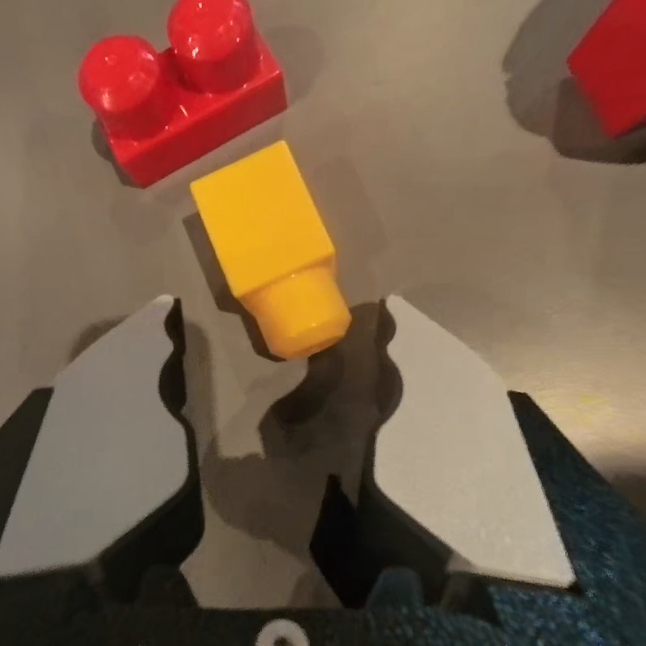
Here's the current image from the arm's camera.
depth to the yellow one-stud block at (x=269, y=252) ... 0.13 m.
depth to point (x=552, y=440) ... 0.08 m.
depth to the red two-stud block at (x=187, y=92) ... 0.15 m.
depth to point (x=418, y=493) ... 0.07 m.
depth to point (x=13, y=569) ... 0.06 m.
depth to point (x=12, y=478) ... 0.07 m.
